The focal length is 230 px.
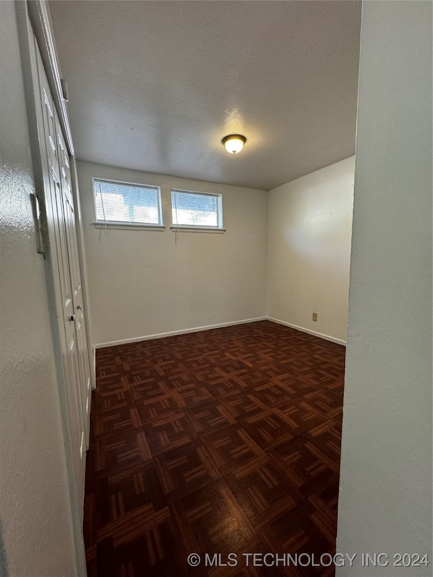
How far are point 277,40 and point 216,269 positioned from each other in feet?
9.23

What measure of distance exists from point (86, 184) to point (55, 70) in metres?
2.10

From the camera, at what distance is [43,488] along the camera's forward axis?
50 cm

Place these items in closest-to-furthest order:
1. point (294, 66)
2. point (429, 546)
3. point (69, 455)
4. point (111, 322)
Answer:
point (429, 546)
point (69, 455)
point (294, 66)
point (111, 322)

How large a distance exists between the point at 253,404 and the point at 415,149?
1883 mm

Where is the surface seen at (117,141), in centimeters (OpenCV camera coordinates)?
(-102, -152, 235)

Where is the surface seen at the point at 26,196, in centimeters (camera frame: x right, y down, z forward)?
(-44, -21, 52)

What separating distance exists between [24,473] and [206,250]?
348 centimetres

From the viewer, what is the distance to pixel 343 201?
2984 millimetres

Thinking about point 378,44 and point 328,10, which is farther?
point 328,10

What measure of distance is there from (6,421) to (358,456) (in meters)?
0.86

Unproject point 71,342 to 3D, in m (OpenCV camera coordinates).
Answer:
(-0.72, 0.27, 1.12)

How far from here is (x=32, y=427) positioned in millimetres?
457

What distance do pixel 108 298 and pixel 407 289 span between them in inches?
127

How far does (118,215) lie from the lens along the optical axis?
3115 mm

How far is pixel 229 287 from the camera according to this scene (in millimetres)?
4047

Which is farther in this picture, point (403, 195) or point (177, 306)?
point (177, 306)

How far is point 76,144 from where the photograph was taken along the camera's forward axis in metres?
2.40

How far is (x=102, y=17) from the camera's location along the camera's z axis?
1.17 meters

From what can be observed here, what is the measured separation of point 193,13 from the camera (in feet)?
3.79

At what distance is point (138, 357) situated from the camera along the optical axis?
2.82 m

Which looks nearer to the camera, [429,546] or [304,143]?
[429,546]

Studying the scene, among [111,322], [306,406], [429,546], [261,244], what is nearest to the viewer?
[429,546]
